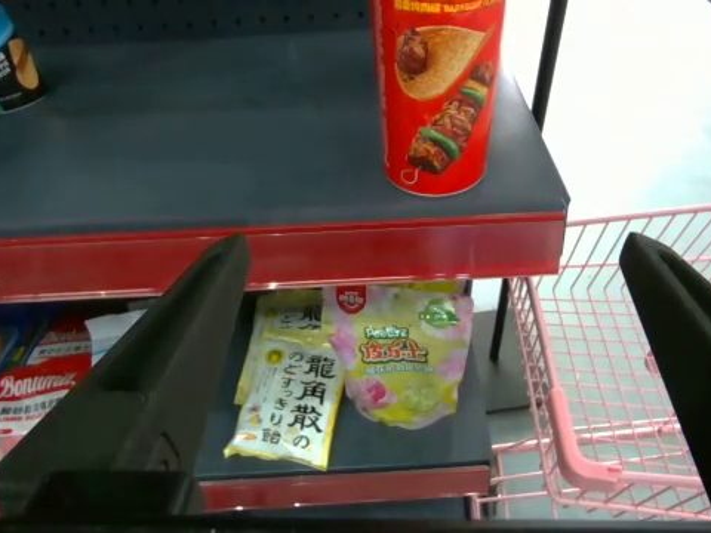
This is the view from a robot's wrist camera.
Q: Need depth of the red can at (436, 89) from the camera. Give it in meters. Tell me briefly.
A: Approximately 0.243 metres.
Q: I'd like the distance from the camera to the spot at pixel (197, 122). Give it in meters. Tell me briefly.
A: 0.378 metres.
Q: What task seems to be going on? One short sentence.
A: A gripper seems to be picking items from a store shelf, perhaps to put them in a cart.
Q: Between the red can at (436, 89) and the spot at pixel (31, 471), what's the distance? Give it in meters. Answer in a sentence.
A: My estimate is 0.228 metres.
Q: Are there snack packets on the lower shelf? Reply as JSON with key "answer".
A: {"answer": "yes"}
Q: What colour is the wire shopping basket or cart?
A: Pink
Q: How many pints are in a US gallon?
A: 8 pints
